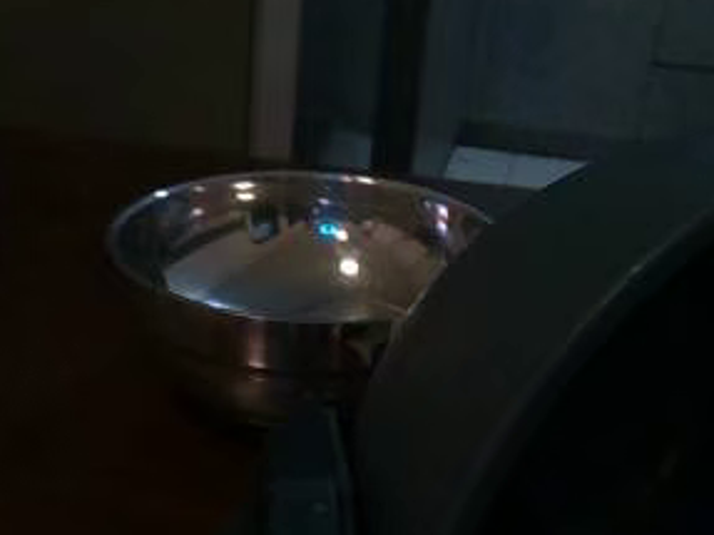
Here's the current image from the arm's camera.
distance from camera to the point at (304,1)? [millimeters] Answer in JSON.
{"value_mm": 1109}

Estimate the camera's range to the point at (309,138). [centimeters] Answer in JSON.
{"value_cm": 121.3}

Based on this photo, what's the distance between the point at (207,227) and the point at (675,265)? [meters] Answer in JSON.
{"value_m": 0.404}

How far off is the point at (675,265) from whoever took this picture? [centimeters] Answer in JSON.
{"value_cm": 7.1}

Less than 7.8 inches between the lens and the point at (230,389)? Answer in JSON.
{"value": false}

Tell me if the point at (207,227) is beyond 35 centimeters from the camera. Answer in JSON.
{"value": true}

